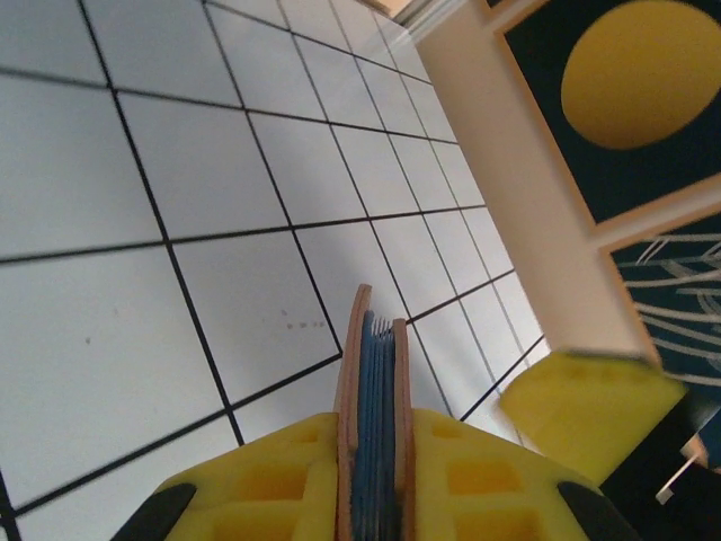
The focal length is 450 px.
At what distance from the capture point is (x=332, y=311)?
331 mm

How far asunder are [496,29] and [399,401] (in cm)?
71.0

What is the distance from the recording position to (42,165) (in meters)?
0.22

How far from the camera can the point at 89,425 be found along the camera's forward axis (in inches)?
7.61

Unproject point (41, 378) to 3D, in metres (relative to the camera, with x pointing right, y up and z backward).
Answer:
(-0.134, -0.044, -0.187)

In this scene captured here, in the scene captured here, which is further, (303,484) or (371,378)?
(371,378)

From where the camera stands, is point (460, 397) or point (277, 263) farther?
point (460, 397)

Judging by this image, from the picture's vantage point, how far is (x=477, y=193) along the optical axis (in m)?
0.63

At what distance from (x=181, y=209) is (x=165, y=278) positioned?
0.159ft

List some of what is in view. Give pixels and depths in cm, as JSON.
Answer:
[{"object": "card holder", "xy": [370, 362], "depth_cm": 9.4}]

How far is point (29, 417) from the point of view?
17.9 cm

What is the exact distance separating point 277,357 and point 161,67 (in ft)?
0.68

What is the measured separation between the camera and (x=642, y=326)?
1.971 feet

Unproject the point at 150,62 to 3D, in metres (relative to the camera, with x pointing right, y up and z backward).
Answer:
(-0.137, 0.138, -0.291)

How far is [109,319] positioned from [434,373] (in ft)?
0.89

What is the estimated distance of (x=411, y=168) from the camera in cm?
51.0

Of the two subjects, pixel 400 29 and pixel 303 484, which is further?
pixel 400 29

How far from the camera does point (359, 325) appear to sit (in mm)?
104
